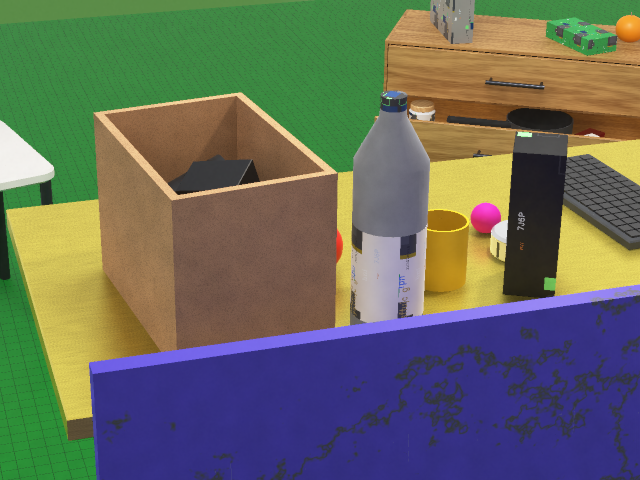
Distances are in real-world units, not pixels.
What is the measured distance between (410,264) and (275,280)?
0.157m

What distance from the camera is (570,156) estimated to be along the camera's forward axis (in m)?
2.299

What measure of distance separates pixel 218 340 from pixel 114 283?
25.3 centimetres

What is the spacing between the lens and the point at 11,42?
5.917m

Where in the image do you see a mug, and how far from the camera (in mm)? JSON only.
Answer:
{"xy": [446, 250], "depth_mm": 1843}

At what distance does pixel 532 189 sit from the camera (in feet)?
5.887

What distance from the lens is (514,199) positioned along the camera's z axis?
1.804 meters

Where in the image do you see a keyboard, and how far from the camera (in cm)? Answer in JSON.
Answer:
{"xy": [603, 199], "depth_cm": 210.2}

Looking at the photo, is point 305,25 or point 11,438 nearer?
point 11,438

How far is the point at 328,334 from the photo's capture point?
1275 millimetres

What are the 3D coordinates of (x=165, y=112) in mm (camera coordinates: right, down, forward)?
(-198, -163, 1853)

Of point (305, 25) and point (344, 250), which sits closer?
point (344, 250)

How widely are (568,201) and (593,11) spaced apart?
449.8cm

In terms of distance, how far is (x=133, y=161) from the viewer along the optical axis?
1.690m

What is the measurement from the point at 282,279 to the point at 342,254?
29.8 cm

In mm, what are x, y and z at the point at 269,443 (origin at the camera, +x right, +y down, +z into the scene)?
(-45, 182, 1292)

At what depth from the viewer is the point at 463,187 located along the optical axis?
7.153 ft

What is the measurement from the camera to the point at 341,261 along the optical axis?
1946mm

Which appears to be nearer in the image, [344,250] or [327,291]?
[327,291]
